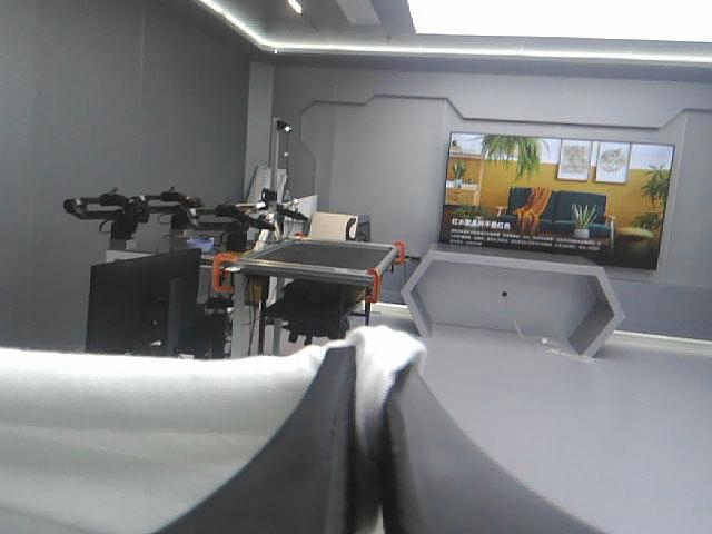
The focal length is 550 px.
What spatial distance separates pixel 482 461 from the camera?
75 mm

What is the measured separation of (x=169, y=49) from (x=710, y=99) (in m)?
3.140

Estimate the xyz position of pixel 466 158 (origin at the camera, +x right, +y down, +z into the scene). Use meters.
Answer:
(0.732, -0.542, 3.598)

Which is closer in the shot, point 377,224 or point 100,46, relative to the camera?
point 100,46

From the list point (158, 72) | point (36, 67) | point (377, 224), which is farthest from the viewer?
point (377, 224)

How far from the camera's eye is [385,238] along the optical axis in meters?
3.836

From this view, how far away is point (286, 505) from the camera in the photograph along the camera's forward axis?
0.065 metres

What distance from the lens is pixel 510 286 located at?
3570mm

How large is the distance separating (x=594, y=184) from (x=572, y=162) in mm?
186

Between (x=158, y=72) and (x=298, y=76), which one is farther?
(x=298, y=76)

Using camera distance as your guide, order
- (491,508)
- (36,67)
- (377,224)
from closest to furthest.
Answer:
(491,508), (36,67), (377,224)

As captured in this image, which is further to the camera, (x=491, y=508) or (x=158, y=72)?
(x=158, y=72)

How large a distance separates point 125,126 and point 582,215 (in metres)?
2.720

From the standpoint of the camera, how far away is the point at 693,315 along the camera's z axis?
3427mm

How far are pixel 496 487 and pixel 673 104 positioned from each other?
149.03 inches

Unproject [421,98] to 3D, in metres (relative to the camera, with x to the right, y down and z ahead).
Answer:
(0.442, -0.954, 3.674)

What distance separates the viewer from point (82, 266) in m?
2.733

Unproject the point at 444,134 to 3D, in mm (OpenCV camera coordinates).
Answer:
(595, -712, 3652)

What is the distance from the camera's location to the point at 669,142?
10.810 ft

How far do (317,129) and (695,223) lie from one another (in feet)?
8.070

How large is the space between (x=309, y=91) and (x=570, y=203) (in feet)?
6.221

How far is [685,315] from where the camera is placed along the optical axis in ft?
11.283

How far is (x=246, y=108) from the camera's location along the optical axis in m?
4.070
